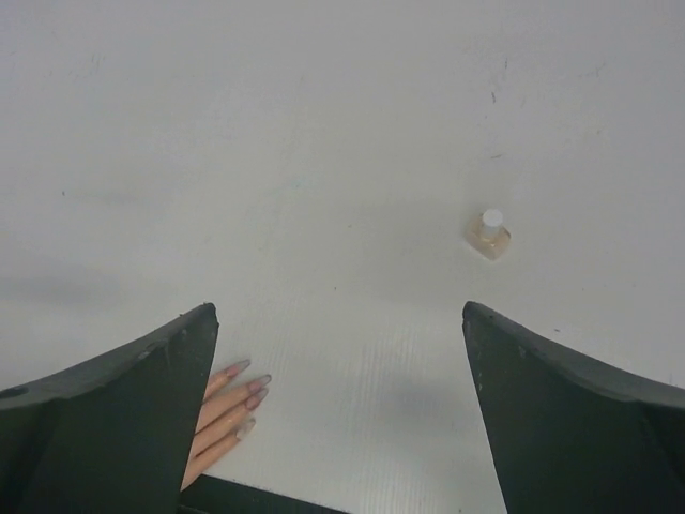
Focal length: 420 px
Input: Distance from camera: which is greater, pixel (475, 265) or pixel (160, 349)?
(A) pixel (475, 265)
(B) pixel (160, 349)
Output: A
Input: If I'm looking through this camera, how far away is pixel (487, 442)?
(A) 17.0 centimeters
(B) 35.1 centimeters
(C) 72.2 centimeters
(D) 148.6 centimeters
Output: B
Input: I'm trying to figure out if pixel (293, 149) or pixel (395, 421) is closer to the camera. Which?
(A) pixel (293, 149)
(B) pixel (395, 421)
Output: B
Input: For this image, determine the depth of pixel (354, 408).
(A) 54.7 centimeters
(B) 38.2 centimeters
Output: B
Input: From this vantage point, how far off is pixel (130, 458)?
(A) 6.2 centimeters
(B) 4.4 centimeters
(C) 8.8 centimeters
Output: C
